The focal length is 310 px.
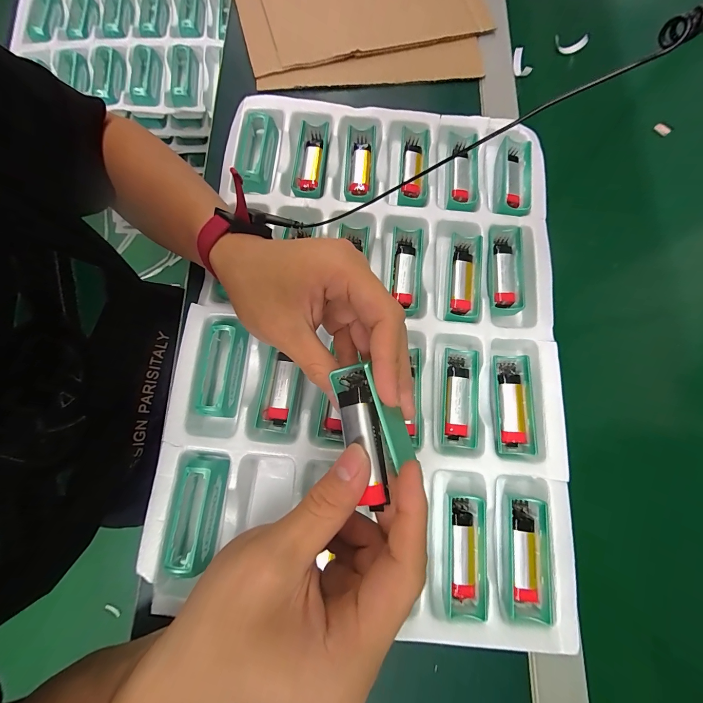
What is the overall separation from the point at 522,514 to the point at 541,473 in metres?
0.035

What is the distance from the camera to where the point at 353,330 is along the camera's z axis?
0.636ft

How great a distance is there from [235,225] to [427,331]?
6.70 inches

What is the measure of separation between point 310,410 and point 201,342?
10.7 cm

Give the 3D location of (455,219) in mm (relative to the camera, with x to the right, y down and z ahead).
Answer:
(99, -125, 298)

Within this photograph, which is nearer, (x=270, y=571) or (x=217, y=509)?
(x=270, y=571)

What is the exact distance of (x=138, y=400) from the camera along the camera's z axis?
1.017ft

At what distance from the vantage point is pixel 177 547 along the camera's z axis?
0.773 feet

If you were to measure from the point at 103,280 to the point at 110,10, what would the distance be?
18.50 inches

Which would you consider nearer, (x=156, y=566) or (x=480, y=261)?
(x=156, y=566)

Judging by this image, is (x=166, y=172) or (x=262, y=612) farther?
(x=166, y=172)

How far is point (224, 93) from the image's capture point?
40.1 cm

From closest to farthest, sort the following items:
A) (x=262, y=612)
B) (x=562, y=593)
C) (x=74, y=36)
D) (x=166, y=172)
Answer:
(x=262, y=612) < (x=562, y=593) < (x=166, y=172) < (x=74, y=36)

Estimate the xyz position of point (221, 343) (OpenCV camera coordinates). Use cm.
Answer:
(-11.4, -0.7, 27.5)

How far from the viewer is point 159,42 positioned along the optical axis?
412 mm

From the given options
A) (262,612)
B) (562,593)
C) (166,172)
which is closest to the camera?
(262,612)

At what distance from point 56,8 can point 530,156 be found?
662 millimetres

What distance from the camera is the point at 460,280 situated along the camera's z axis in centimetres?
28.5

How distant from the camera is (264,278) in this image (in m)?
0.165

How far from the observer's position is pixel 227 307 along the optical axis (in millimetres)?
275

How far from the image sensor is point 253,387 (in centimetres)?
26.0

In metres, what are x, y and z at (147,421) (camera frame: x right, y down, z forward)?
(-0.209, 0.072, 0.320)

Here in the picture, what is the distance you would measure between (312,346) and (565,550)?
9.52 inches
